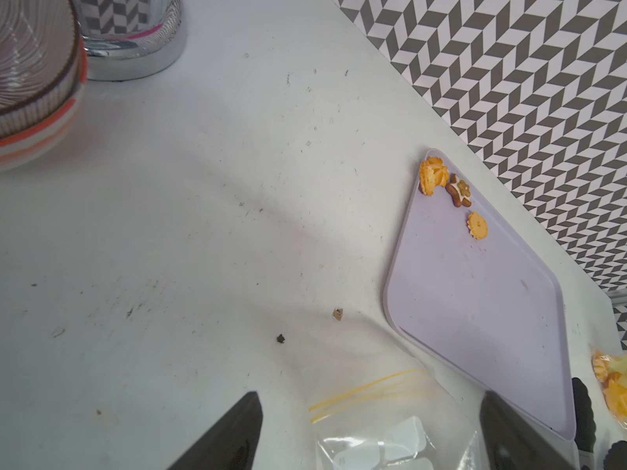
Input: Which of the tray at (468, 292) and the point at (92, 193) is the camera farther from?
Output: The tray at (468, 292).
Input: I need to know: is the point at (270, 172) nearer the camera than the point at (125, 335) is? True or false?
Output: False.
Input: i need the depth for the point at (263, 330)
Report lengths in centimetres.
Output: 20.5 cm.
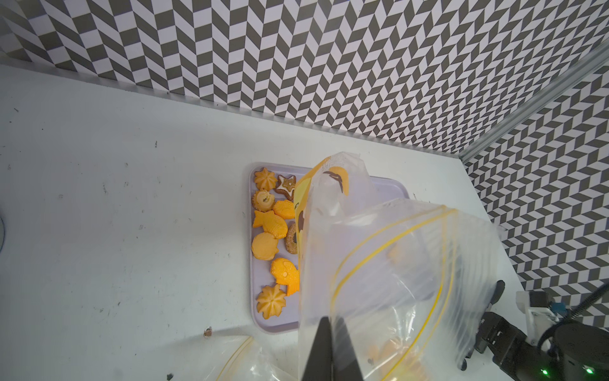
Input: Which of the point at (201, 82) and the lilac tray at (252, 297) is the camera farther from?
Output: The point at (201, 82).
Input: I need to know: is the point at (269, 258) nearer the camera than the point at (263, 119) is? True or false?
Output: True.
Input: i need the depth for the point at (113, 284)
Report lengths in centimetres.
Output: 26.3 cm.
